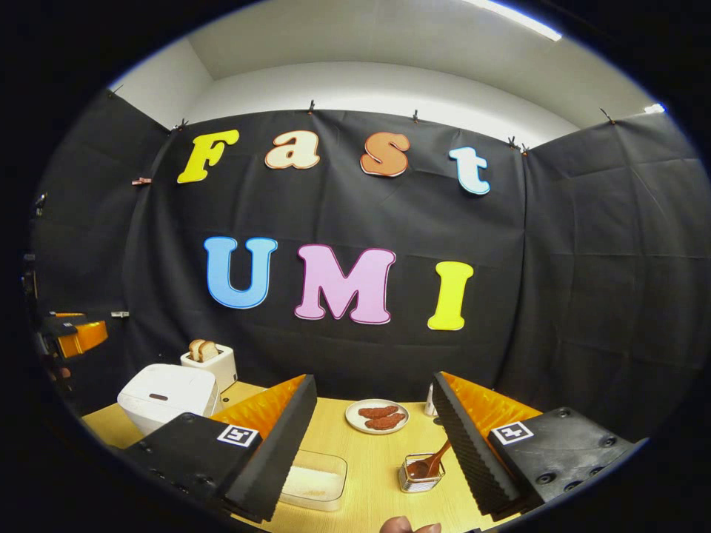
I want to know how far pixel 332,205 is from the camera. 35.3 in from the camera.
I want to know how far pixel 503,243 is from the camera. 35.0 in from the camera.
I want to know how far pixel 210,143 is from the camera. 34.6 in from the camera.
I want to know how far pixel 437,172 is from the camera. 35.9 in from the camera.
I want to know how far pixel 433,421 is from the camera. 22.5 in from the camera.
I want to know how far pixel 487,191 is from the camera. 35.7 in from the camera.
